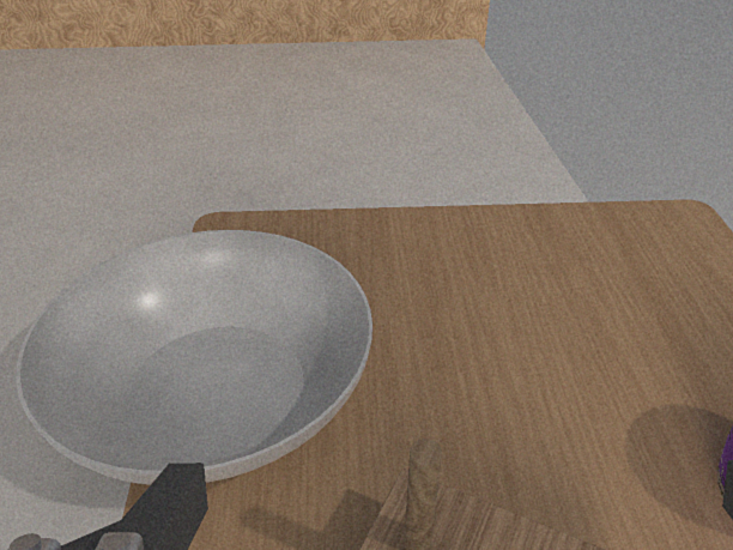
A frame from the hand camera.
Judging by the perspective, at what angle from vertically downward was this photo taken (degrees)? 50°
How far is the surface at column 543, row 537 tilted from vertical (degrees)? 90°
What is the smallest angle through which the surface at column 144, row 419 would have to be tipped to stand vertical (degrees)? 90°
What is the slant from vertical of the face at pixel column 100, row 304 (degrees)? 34°
